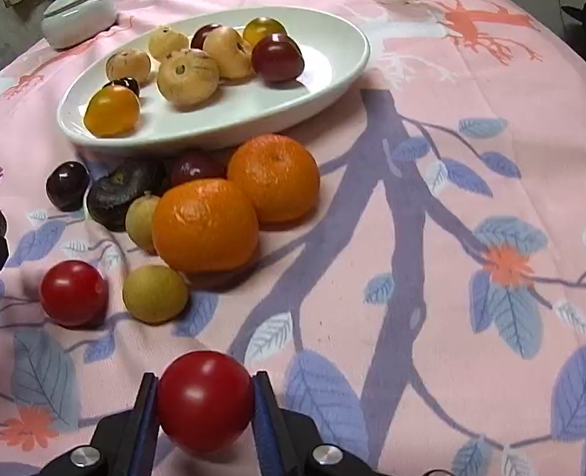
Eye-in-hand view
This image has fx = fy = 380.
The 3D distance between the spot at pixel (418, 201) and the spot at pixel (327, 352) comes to 9.7 cm.
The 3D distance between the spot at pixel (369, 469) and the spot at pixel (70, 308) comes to 14.3 cm.
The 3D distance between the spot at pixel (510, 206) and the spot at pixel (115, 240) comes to 21.9 cm.
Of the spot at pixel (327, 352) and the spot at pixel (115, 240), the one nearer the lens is the spot at pixel (327, 352).
